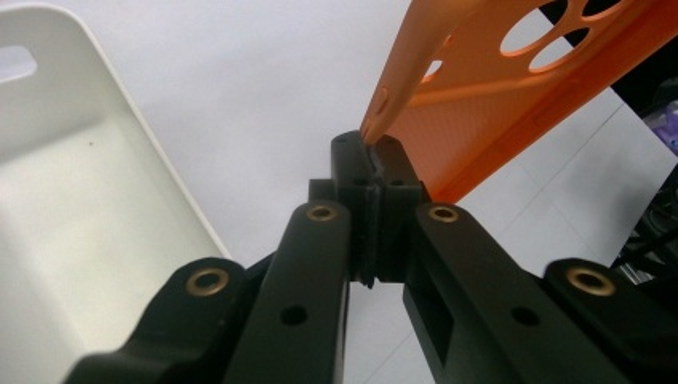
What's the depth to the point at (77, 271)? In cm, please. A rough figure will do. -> Roughly 21 centimeters.
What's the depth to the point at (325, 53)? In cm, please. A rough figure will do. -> Roughly 35 centimeters.
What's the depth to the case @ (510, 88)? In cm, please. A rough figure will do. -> Roughly 13 centimeters.
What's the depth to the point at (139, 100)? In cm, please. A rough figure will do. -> Roughly 27 centimeters.
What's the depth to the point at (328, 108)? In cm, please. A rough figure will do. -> Roughly 32 centimeters.
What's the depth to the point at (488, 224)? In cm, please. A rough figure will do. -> Roughly 34 centimeters.
